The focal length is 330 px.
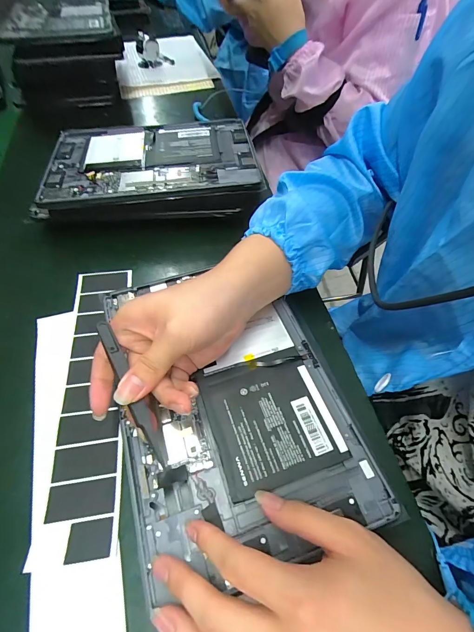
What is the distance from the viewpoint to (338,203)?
1.011 ft

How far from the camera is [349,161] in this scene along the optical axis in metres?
0.31

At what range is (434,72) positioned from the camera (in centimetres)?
22.4

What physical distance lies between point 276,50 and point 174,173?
0.28 m

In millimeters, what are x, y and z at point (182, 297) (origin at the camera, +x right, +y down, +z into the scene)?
(-39, -13, 231)

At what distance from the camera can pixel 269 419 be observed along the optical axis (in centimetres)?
25.1

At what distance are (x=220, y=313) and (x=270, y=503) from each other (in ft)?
0.42

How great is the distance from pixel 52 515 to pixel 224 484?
12.9 centimetres

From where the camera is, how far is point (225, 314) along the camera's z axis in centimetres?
23.6

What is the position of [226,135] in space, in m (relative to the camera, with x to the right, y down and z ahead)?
(-0.015, -0.253, 0.456)

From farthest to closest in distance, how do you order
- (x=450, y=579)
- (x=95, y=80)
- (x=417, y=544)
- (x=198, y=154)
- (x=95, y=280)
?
1. (x=95, y=80)
2. (x=198, y=154)
3. (x=95, y=280)
4. (x=417, y=544)
5. (x=450, y=579)

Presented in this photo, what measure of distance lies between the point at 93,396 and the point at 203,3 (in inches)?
43.77

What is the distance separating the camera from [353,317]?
46.5cm

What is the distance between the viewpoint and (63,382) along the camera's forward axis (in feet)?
0.97

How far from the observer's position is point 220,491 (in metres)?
0.23

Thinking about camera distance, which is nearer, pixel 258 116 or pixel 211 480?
pixel 211 480

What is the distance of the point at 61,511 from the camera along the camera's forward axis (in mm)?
239

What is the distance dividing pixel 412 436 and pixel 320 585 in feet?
0.52

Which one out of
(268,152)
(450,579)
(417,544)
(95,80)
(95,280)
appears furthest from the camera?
(268,152)

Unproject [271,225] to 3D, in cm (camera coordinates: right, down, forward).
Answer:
(3.0, -7.8, 28.1)

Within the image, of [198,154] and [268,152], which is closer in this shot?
[198,154]

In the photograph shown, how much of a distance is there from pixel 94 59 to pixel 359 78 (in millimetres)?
435

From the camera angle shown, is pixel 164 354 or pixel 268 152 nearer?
pixel 164 354
